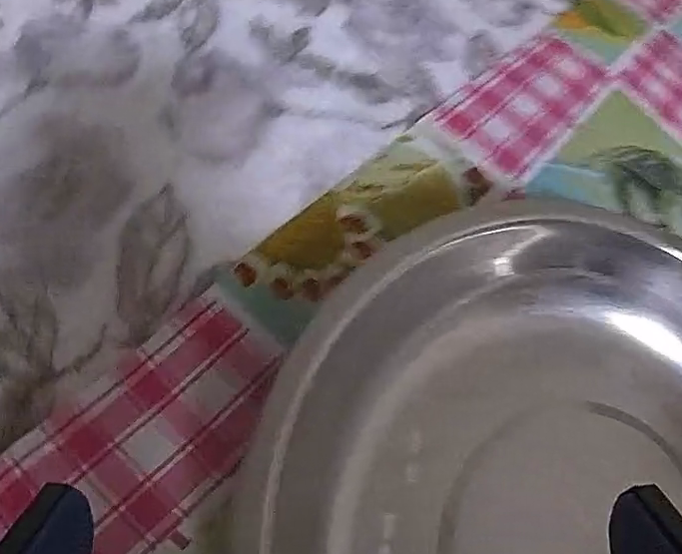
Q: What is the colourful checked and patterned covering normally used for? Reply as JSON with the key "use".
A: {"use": "covering and protecting a surface such as a table"}
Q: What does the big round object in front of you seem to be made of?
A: It seems to be made of shiny metal, probably stainless steel.
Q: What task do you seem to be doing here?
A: Possibly picking up or using a dish
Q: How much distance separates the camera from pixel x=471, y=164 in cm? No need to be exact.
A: 25 cm.
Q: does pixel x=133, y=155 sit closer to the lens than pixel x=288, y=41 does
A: Yes.
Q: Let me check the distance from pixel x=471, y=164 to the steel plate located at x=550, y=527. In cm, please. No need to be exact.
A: 15 cm.
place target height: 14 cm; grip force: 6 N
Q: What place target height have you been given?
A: The place target height is 14 cm.
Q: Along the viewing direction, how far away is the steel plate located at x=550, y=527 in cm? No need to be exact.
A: 18 cm.
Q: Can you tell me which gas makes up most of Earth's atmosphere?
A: Nitrogen makes up most of Earth's atmosphere.
